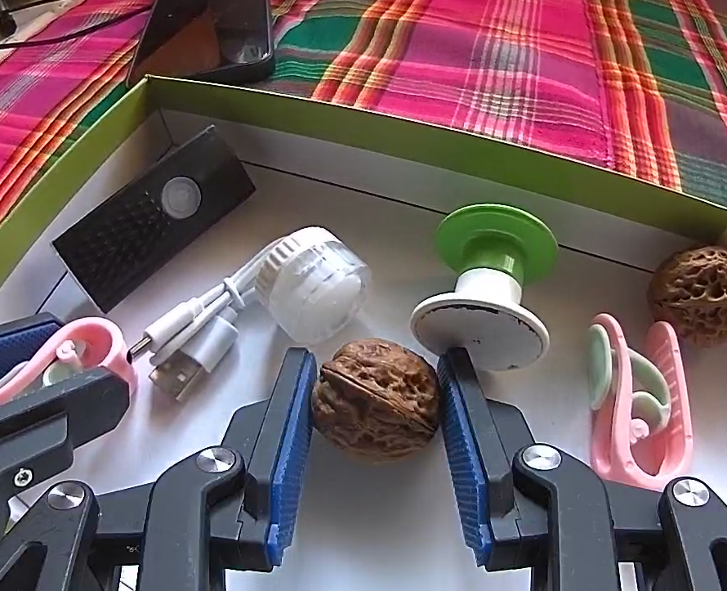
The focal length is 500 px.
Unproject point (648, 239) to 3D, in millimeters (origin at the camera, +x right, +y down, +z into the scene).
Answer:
(85, -15, 132)

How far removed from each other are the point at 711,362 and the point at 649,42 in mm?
209

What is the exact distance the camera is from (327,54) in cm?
22.2

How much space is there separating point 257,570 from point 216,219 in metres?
0.11

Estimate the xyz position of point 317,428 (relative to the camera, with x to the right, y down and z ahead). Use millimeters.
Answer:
(-12, 35, 128)

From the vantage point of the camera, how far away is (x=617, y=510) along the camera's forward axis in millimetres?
72

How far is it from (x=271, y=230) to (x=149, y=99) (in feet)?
0.24

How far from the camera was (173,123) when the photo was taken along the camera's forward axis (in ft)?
0.58

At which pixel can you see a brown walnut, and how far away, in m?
[376, 398], 0.107 m

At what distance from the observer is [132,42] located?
25.1cm

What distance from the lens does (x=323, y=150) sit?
6.26 inches

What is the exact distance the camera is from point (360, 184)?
164mm

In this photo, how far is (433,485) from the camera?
0.386ft

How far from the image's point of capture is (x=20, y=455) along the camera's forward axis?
0.281 ft

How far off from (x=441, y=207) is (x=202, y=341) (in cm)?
8.4

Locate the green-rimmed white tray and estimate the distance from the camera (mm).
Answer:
(433,159), 144 mm

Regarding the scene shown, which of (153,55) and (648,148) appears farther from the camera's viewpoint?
(153,55)

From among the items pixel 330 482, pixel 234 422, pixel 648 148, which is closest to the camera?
pixel 234 422

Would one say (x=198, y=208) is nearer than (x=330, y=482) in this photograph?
No
